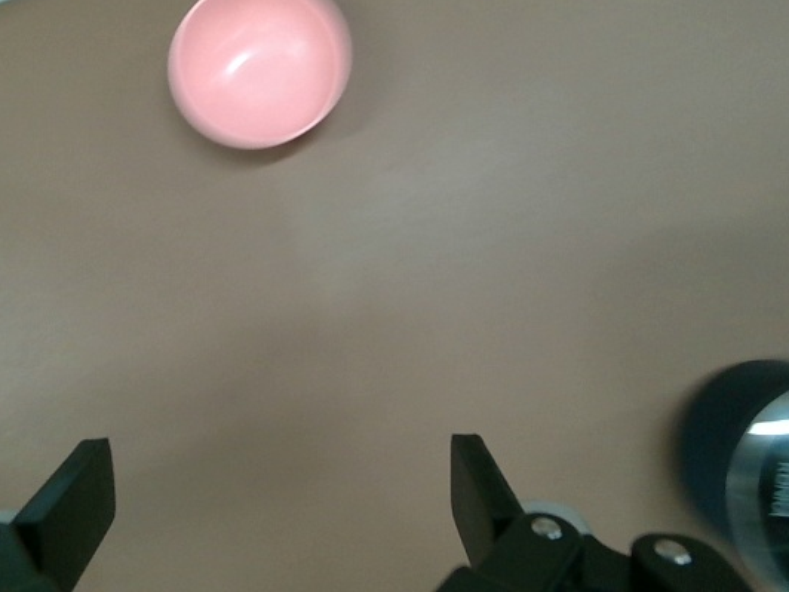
Along the approach direction, how far must the gripper still advance to reach the dark pot at pixel [748, 451], in centimeters? Use a full sentence.
Depth-wise, along the approach, the dark pot at pixel [748, 451] lies in front of the fingers by 21.9 centimetres.

sideways offset the dark pot at pixel [748, 451] vs gripper
Answer in centimeters. Use a full sentence.
Lining my fingers up with the dark pot at pixel [748, 451] takes a sideways move of 31.2 centimetres right.

What is the vertical displacement of the dark pot at pixel [748, 451] from the gripper axis in the gripper's frame, in centimeters? Use a full sentence.
The up/down offset of the dark pot at pixel [748, 451] from the tool axis, in the gripper frame, is 11.6 centimetres down.

